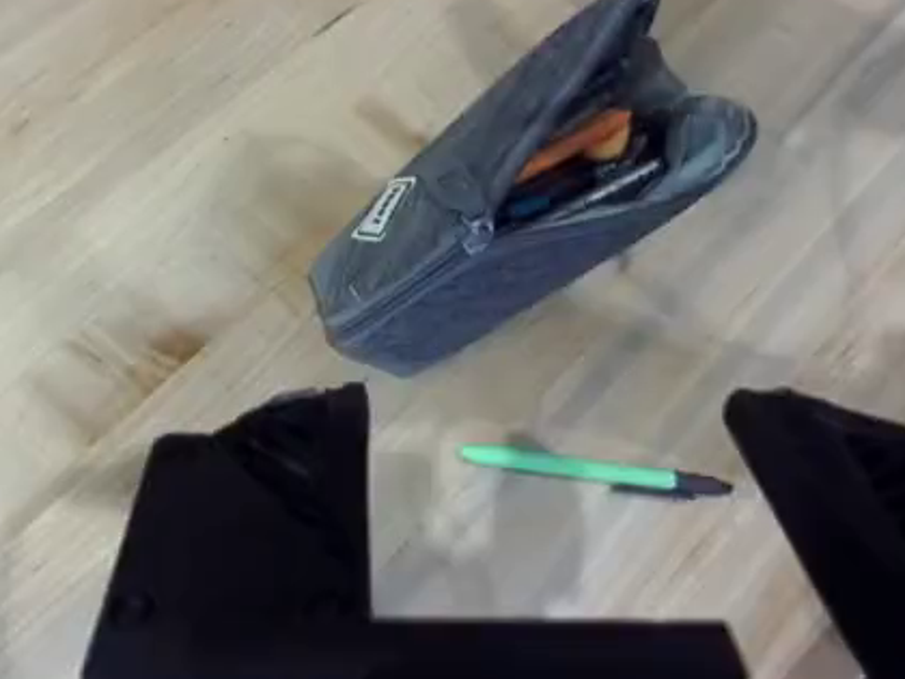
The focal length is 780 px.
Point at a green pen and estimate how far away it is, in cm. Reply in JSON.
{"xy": [593, 468], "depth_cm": 40.2}
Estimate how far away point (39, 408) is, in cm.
36.9
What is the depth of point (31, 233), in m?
0.386
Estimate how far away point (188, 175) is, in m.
0.405
